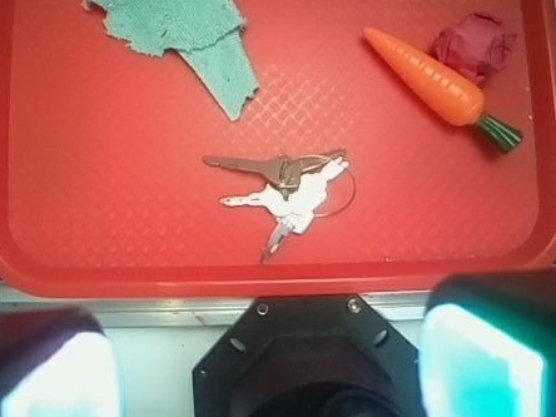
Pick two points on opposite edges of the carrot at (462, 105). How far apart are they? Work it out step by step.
Real size: about 12.4 cm
Edge pixels: (370, 28), (513, 147)
Apparent size = sqrt((513 - 370)^2 + (147 - 28)^2) = 186 px
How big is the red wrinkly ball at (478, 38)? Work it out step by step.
Real size: about 4.3 cm
Edge pixels: (457, 73), (492, 17)
Apparent size = sqrt((492 - 457)^2 + (73 - 17)^2) = 66 px
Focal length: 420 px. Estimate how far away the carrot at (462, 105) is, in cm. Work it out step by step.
Distance from the camera = focal length * real size / apparent size = 420 * 12.4 / 186 = 28.0 cm
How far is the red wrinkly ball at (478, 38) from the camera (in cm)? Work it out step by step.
Distance from the camera = focal length * real size / apparent size = 420 * 4.3 / 66 = 27.4 cm
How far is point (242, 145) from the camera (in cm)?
29.0
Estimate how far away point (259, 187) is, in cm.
28.9
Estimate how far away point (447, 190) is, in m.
0.291
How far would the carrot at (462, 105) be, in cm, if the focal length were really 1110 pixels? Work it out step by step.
Distance from the camera = focal length * real size / apparent size = 1110 * 12.4 / 186 = 74.0 cm
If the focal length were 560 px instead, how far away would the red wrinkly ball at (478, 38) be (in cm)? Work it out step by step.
Distance from the camera = focal length * real size / apparent size = 560 * 4.3 / 66 = 36.5 cm
